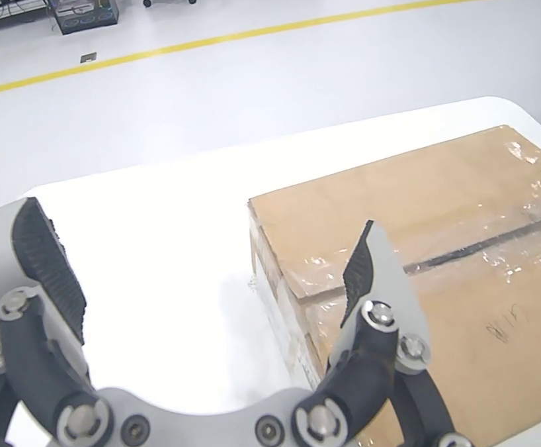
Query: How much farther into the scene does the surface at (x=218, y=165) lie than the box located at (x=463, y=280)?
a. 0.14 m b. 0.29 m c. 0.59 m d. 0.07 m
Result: b.
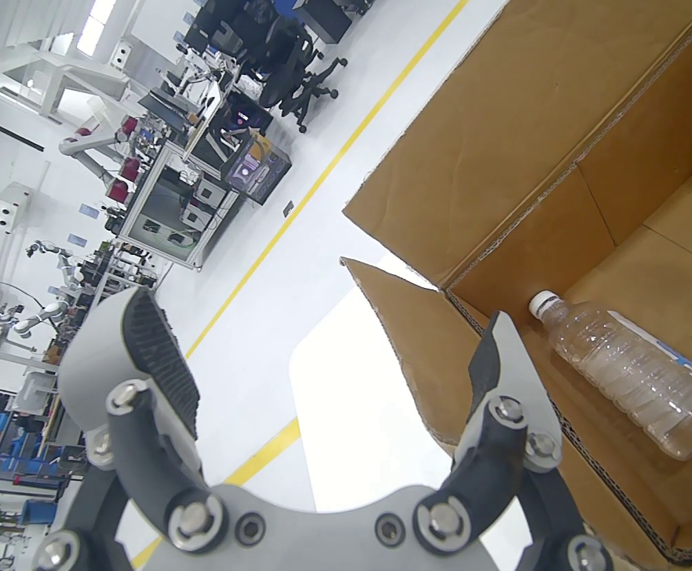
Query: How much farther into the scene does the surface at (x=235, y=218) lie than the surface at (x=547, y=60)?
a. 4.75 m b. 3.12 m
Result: b.
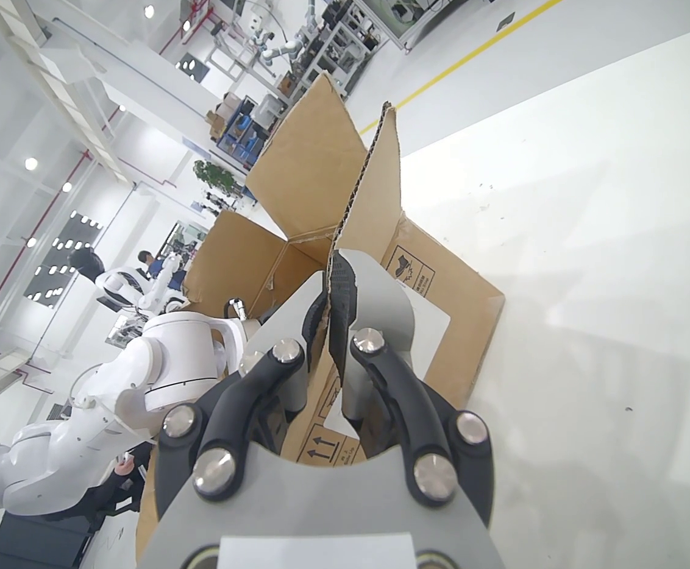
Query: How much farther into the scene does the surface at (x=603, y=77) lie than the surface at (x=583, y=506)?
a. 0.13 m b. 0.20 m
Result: a.
